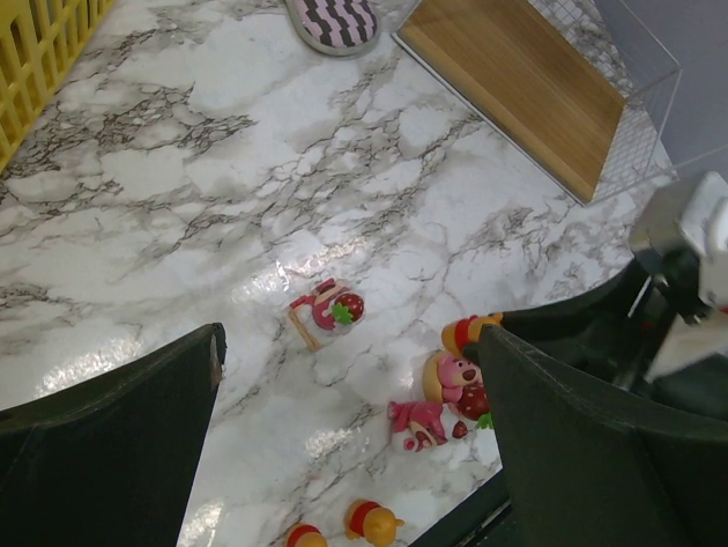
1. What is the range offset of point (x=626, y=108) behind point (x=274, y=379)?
About 26.8 centimeters.
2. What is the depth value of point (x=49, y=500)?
Somewhere near 7.0 centimeters.
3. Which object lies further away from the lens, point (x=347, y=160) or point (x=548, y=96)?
Looks like point (x=548, y=96).
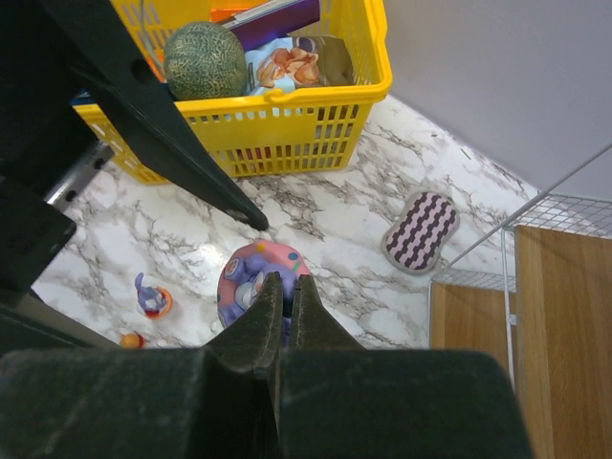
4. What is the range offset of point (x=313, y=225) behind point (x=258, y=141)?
About 9.1 centimeters.
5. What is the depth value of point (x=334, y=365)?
Somewhere near 3.3 centimeters.
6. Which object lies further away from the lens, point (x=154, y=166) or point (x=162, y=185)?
Looks like point (x=162, y=185).
